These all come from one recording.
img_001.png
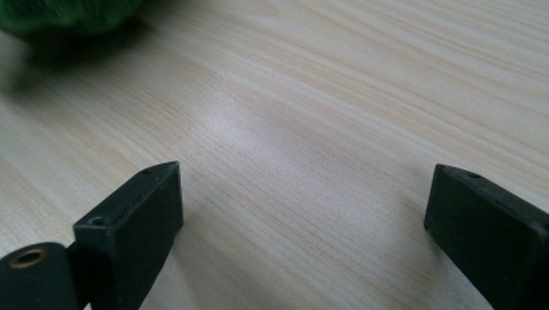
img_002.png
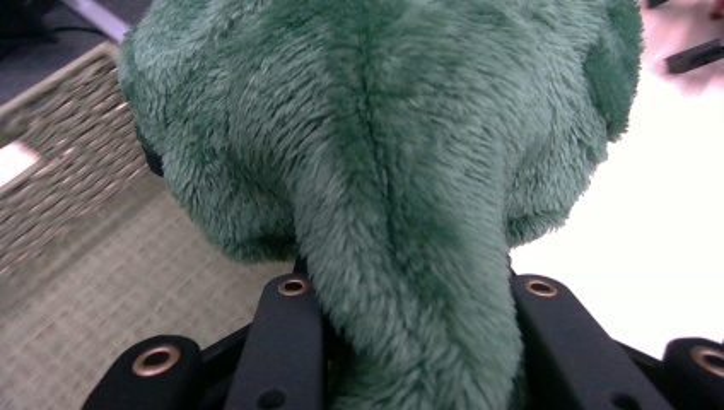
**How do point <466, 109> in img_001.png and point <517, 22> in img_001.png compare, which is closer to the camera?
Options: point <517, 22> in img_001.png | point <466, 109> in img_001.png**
point <466, 109> in img_001.png

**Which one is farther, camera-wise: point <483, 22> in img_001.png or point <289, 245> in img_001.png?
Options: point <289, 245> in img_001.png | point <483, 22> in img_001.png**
point <483, 22> in img_001.png

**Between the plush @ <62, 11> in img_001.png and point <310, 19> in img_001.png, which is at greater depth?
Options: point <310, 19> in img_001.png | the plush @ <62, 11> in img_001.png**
point <310, 19> in img_001.png

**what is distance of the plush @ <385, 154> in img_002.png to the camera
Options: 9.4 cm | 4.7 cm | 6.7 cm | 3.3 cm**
6.7 cm

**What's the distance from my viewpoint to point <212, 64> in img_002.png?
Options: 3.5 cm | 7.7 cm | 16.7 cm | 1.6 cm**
7.7 cm

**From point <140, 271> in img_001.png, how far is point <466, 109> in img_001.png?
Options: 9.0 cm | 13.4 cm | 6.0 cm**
13.4 cm

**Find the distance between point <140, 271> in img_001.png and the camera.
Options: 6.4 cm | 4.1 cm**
6.4 cm

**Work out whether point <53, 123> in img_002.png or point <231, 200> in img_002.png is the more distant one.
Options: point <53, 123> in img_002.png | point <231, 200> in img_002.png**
point <53, 123> in img_002.png

